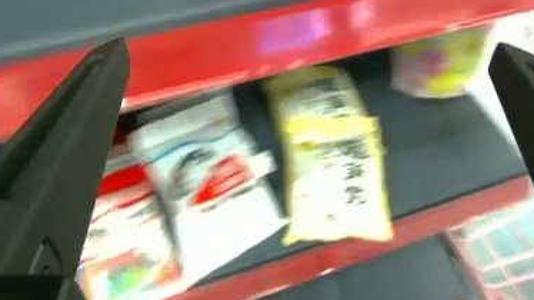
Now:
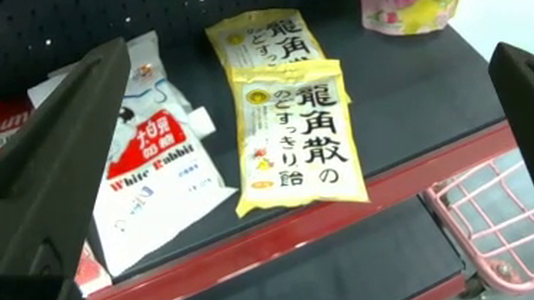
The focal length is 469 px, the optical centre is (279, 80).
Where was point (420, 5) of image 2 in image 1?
[445, 74]
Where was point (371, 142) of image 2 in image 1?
[400, 188]
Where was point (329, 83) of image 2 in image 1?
[364, 139]
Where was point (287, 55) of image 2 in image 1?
[331, 111]
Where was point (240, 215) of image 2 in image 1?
[286, 244]
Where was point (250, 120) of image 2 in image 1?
[298, 166]
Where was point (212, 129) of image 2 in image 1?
[271, 170]
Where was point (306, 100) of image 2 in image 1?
[344, 153]
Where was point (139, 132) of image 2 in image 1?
[213, 171]
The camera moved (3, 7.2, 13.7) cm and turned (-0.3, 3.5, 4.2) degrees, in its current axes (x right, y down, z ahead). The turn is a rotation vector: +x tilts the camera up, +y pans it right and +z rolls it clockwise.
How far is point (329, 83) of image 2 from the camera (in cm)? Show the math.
In image 1: (364, 139)
Lens distortion: small
Without the rotation = (364, 139) rotated by (0.3, -3.5, -4.2) degrees = (339, 131)
Shift in y = 131 - 83 = 48 px
Pixels from centre = 131 - 80 = 51 px
Depth = (focal length * move down - pixels from centre * move ahead) / shift = (469 * 7.2 - 51 * 13.7) / 48 = (3376.8 - 698.7) / 48 = 2678.1 / 48 = 55.8 cm
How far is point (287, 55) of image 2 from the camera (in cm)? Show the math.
In image 1: (331, 111)
Lens distortion: small
Without the rotation = (331, 111) rotated by (0.3, -3.5, -4.2) degrees = (304, 106)
Shift in y = 106 - 55 = 51 px
Pixels from centre = 106 - 80 = 26 px
Depth = (focal length * move down - pixels from centre * move ahead) / shift = (469 * 7.2 - 26 * 13.7) / 51 = (3376.8 - 356.2) / 51 = 3020.6 / 51 = 59.2 cm
